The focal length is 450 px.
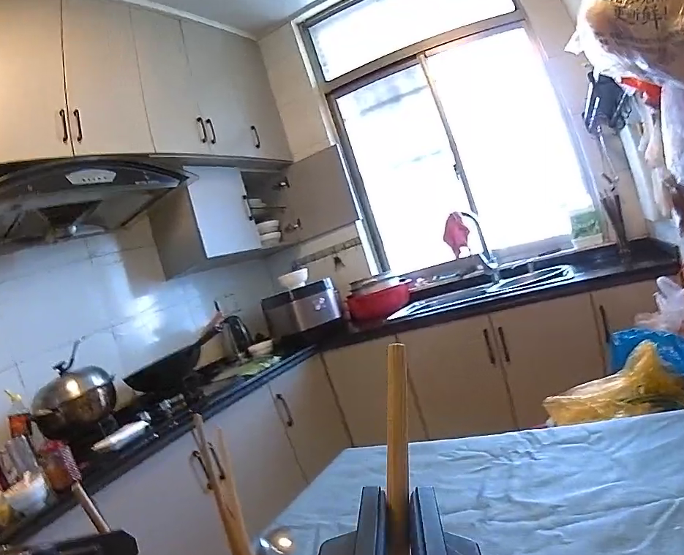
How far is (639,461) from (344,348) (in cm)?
146.3

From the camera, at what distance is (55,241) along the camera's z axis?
1415 millimetres

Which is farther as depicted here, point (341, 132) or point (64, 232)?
point (341, 132)

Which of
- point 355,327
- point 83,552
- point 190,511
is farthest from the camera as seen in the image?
point 355,327

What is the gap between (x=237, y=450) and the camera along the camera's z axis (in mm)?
1345

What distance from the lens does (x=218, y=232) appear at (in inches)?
76.01

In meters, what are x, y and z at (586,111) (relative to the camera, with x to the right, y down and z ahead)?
(0.953, -0.740, 1.566)

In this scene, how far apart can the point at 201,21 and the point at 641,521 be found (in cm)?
260.4

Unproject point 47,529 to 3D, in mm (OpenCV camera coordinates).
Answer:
(-698, 511, 739)

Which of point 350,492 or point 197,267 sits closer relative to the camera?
point 350,492

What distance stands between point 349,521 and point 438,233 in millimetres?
1926

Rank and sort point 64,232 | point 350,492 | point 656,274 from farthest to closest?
1. point 64,232
2. point 656,274
3. point 350,492

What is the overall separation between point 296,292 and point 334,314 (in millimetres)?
195

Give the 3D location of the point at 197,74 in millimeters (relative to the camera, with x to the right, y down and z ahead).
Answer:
(-694, -996, 1920)

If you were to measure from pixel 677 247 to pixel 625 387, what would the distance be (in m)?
0.739

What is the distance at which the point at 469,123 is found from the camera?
2.098m

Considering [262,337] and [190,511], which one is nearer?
[190,511]

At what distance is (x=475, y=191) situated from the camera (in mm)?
2136

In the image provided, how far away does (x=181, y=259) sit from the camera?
191.1 centimetres

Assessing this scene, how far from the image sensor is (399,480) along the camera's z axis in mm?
109

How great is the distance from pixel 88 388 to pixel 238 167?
1.344 m

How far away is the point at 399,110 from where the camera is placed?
90.92 inches

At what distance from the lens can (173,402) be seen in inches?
56.53
